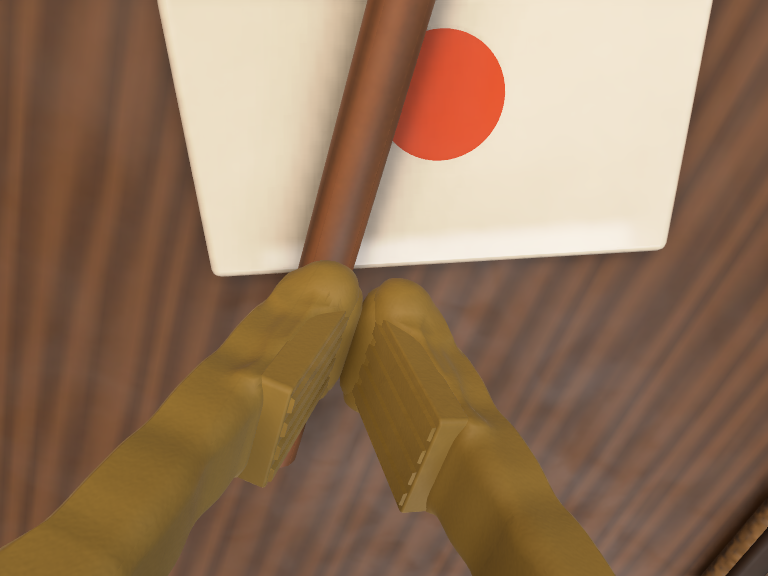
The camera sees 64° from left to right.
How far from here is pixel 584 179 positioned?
22.8 cm

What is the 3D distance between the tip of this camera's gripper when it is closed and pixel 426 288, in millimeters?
124

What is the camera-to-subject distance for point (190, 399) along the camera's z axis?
0.087 meters

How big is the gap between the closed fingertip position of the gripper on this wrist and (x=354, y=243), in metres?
0.085

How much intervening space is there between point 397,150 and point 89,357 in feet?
0.524

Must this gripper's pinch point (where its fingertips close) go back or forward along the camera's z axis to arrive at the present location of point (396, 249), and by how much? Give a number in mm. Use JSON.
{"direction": "forward", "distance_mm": 103}

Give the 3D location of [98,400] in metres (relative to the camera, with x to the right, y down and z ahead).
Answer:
(-0.128, 0.050, 0.277)

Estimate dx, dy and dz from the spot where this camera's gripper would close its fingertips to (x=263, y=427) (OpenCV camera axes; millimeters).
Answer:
(-12, 14, -38)

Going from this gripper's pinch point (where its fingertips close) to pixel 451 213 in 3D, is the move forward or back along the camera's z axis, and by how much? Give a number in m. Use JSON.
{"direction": "forward", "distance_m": 0.097}

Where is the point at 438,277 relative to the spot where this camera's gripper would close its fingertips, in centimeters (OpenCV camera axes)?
(3.0, -1.2, 11.9)

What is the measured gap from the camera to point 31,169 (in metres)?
0.225

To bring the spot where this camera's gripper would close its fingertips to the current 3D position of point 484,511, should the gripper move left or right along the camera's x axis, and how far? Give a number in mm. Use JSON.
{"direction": "right", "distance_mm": 22}

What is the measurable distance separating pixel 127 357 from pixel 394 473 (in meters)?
0.194

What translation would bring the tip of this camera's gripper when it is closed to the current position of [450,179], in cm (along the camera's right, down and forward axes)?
(3.1, -4.7, 9.0)

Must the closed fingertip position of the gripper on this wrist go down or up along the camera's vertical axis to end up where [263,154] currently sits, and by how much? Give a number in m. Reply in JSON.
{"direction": "up", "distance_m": 0.055}

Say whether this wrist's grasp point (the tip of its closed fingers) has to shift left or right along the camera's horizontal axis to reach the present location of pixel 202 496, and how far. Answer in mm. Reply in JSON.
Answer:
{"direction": "left", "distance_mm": 18}

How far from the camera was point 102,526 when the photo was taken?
0.067 metres

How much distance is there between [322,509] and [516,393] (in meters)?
0.117

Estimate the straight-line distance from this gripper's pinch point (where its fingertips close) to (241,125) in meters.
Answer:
0.109

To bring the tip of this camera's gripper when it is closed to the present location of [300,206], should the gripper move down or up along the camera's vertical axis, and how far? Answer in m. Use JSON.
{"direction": "up", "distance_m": 0.038}
